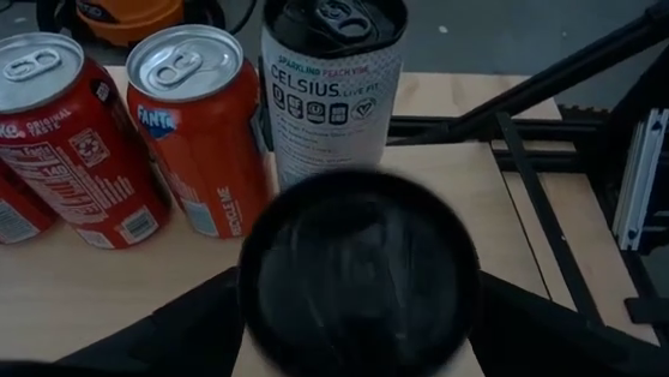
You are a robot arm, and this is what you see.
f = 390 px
Does nudging the Fanta can at <205, 120> on its left side, as the camera sees it, move it closer or farther, relative to the Coke can at <44, 133>?

farther

If the Fanta can at <205, 120> slid steadily leftward across the picture while the Coke can at <44, 133> stayed put, would their side-to-side gap shrink at first?

yes

